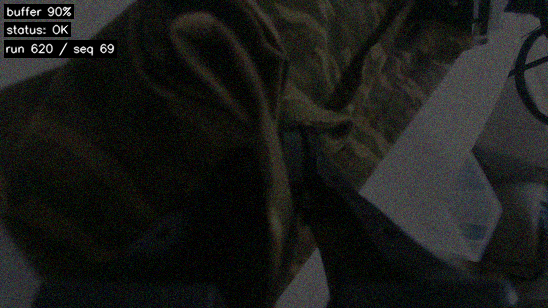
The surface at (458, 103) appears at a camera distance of 0.31 m.
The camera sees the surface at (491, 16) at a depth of 0.22 m.
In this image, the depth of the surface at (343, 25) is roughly 0.20 m.
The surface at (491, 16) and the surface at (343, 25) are 0.15 m apart.
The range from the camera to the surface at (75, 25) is 0.14 m.
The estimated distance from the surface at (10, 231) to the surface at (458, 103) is 0.43 m.
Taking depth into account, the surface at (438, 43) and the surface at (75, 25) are 0.31 m apart.
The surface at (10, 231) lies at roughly 0.11 m from the camera.
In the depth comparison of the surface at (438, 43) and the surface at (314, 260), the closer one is the surface at (314, 260).
